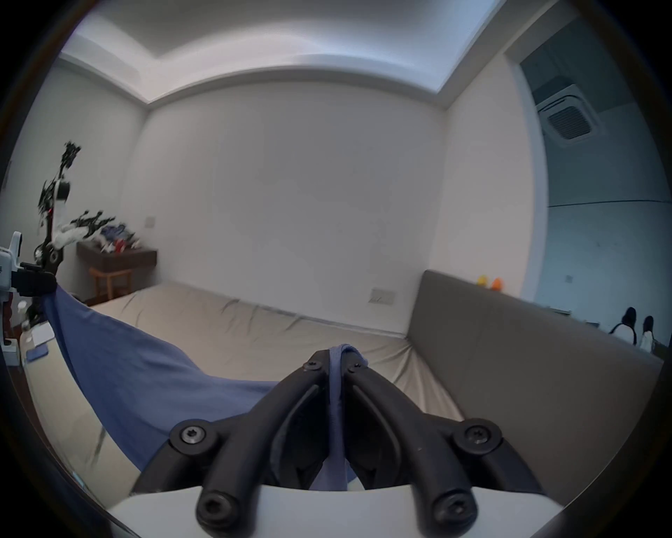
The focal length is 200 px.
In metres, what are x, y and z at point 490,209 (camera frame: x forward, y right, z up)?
(0.725, 0.731, 0.282)

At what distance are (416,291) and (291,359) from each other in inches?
36.73

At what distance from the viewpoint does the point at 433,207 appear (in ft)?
4.132

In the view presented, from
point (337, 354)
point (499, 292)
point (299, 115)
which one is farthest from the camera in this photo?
point (299, 115)

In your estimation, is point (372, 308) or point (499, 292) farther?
point (372, 308)

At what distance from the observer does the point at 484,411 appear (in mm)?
421

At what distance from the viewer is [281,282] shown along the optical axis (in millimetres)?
1343

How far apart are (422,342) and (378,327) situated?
365mm

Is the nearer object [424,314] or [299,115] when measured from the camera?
[424,314]

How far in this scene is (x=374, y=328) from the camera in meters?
1.350

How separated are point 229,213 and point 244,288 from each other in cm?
57.1

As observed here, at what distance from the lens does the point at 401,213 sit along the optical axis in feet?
4.179

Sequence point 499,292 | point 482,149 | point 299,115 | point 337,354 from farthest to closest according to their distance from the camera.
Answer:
point 299,115 → point 482,149 → point 499,292 → point 337,354

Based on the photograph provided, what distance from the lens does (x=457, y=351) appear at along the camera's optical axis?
70.2 centimetres

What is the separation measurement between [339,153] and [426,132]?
0.716 m

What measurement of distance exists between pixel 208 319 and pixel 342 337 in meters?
0.845

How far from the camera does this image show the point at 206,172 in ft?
4.217

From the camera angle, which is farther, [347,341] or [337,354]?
[347,341]

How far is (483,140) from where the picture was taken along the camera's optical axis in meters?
0.755

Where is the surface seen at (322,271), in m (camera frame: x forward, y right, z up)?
(1.329, -0.090, -0.013)

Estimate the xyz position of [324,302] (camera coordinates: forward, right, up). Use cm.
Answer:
(134.7, -7.5, -22.4)

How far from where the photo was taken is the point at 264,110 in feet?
4.021

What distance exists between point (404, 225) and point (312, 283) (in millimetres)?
744
